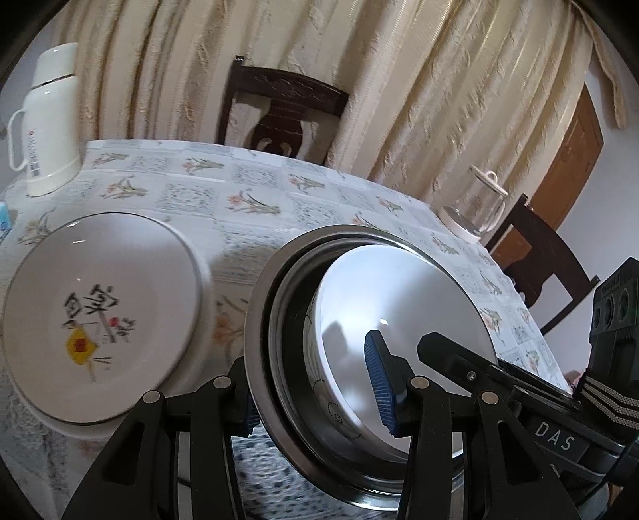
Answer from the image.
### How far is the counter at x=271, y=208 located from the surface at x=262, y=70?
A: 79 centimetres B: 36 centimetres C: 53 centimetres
C

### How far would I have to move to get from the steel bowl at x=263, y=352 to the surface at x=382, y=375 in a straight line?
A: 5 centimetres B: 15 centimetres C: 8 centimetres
A

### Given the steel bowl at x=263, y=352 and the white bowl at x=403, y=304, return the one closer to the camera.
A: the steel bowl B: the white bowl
A

